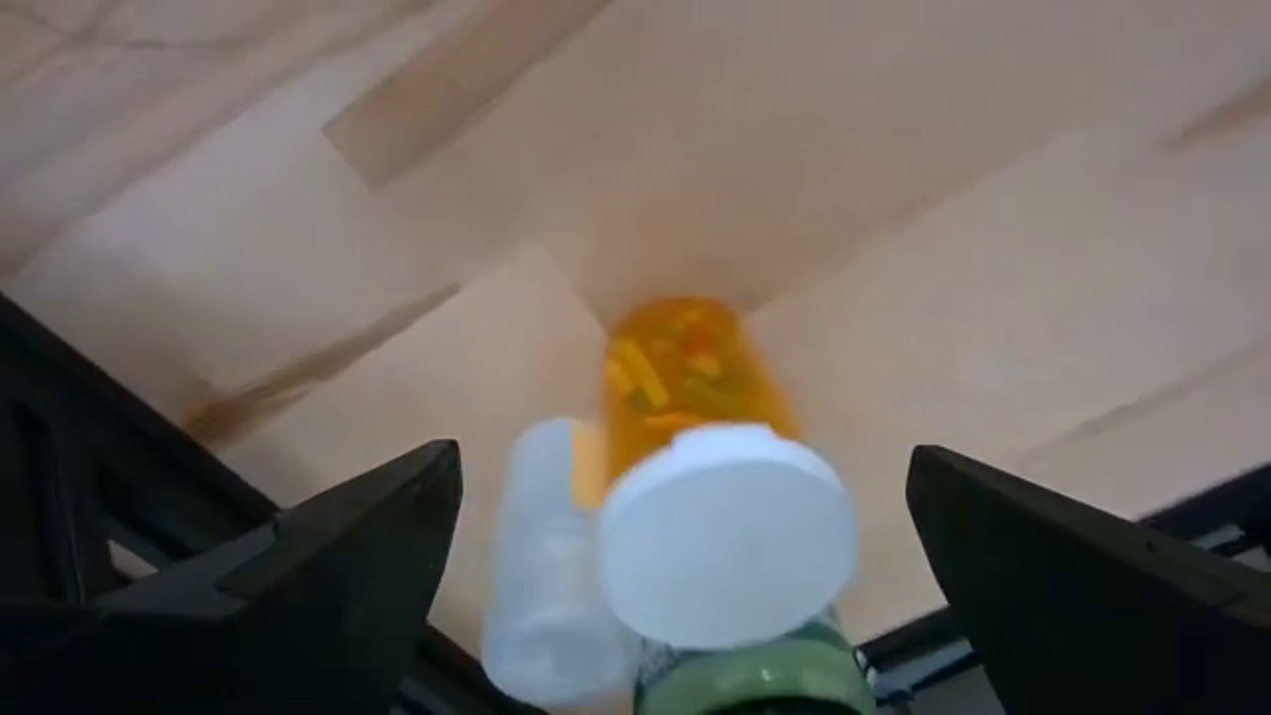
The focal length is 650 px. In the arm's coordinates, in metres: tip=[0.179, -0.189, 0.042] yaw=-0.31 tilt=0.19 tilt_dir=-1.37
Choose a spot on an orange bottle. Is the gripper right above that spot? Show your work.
Orange bottle: pixel (678, 388)
Spot straight below the gripper: (699, 474)
Error right in the image ≈ 0.001 m
Error up in the image ≈ -0.004 m
Image right, in the arm's axes = (cos(yaw), sin(yaw)) = (cos(-0.31), sin(-0.31)) = (0.952, -0.305)
Image up, in the arm's axes = (-sin(yaw), cos(yaw)) = (0.305, 0.952)
Move = error right * image right + error up * image up = 0.001 * (0.952, -0.305) + (-0.004) * (0.305, 0.952) = (0.000, -0.004) m
Goal = tip + move = (0.179, -0.189) + (0.000, -0.004) = (0.179, -0.193) m
Distance to move = sqrt(0.000^2 + (-0.004)^2) = 0.004 m
Lined up (within 0.02 m)? 0.004 < 0.02, so yes
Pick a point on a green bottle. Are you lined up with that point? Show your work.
Green bottle: pixel (755, 674)
Spot straight below the gripper: (699, 474)
Error right in the image ≈ 0.015 m
Error up in the image ≈ -0.055 m
Image right, in the arm's axes = (cos(yaw), sin(yaw)) = (cos(-0.31), sin(-0.31)) = (0.952, -0.305)
Image up, in the arm's axes = (-sin(yaw), cos(yaw)) = (0.305, 0.952)
Move = error right * image right + error up * image up = 0.015 * (0.952, -0.305) + (-0.055) * (0.305, 0.952) = (-0.002, -0.057) m
Goal = tip + move = (0.179, -0.189) + (-0.002, -0.057) = (0.177, -0.246) m
Distance to move = sqrt((-0.002)^2 + (-0.057)^2) = 0.057 m
Lined up (within 0.02 m)? 0.057 >= 0.02, so no
